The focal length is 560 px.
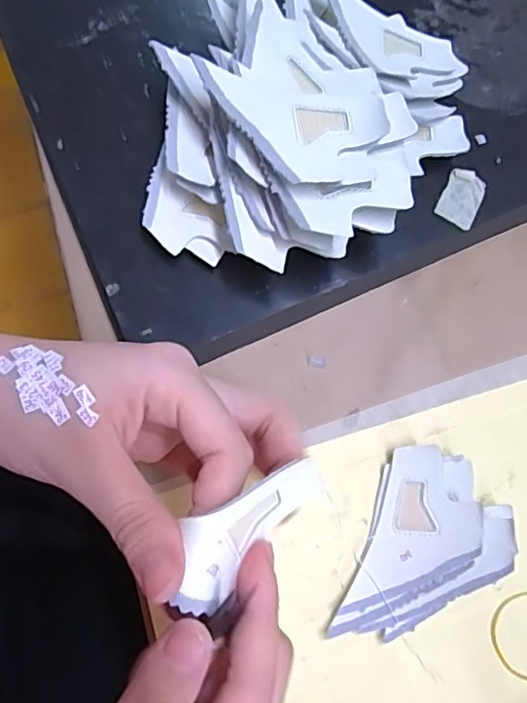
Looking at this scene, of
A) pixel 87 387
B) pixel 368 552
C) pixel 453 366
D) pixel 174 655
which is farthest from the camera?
pixel 453 366

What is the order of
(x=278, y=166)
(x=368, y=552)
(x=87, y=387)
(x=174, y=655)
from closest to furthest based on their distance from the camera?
(x=174, y=655)
(x=87, y=387)
(x=278, y=166)
(x=368, y=552)

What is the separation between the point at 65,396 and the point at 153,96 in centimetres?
19.9

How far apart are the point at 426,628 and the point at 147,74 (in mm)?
321

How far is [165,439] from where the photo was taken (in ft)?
0.77

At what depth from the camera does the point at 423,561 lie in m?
0.26

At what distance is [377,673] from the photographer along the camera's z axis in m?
0.26

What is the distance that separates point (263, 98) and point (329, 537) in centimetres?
21.0

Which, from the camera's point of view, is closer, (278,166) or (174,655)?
(174,655)

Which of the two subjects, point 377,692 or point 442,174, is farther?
point 442,174

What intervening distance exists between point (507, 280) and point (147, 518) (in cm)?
23.8

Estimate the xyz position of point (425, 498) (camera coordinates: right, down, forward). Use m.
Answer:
(0.078, 0.071, 0.269)

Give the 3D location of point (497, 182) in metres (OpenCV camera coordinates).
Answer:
(0.124, -0.090, 0.297)

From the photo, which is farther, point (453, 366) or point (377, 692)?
point (453, 366)

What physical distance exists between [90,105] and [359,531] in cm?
26.7

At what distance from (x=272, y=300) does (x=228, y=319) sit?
0.080 ft

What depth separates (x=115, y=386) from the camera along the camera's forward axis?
0.19 metres

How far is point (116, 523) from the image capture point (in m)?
0.17

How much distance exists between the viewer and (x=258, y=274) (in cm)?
28.1

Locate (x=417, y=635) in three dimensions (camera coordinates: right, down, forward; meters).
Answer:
(0.073, 0.134, 0.263)

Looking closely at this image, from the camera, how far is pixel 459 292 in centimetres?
30.8

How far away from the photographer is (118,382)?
0.632 ft

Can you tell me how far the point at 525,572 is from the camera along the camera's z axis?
10.56 inches
